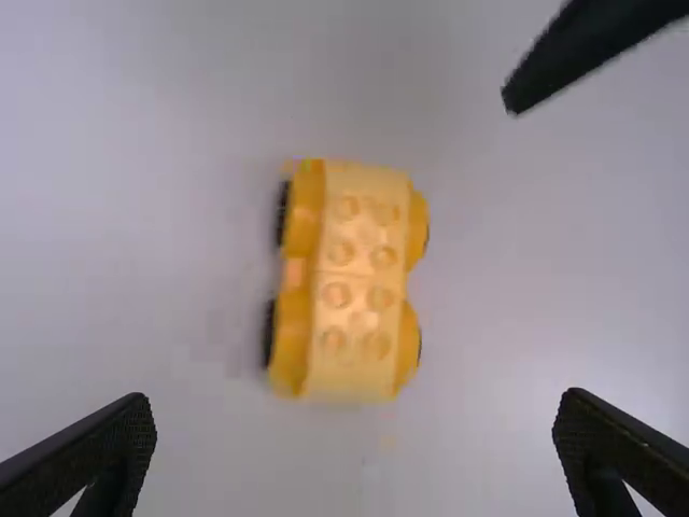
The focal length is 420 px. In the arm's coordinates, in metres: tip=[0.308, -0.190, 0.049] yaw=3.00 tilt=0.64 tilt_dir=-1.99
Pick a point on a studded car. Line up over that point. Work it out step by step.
Studded car: at (355, 280)
Going straight down, the gripper lands at: (327, 386)
Gap right in the picture ≈ 0.009 m
Gap up in the picture ≈ 0.036 m
Picture right, in the arm's axes = (cos(yaw), sin(yaw)) = (cos(3.00), sin(3.00)) = (-0.990, 0.141)
Picture up, in the arm's axes = (-sin(yaw), cos(yaw)) = (-0.141, -0.990)
Move = gap right × picture right + gap up × picture up = 0.009 × (-0.990, 0.141) + 0.036 × (-0.141, -0.990) = (-0.014, -0.034) m
New position = tip + move = (0.308, -0.190) + (-0.014, -0.034) = (0.294, -0.224) m
Length of the move = √((-0.014)² + (-0.034)²) = 0.037 m
Lined up to begin with (within 0.02 m)? 0.037 ≥ 0.02, so no
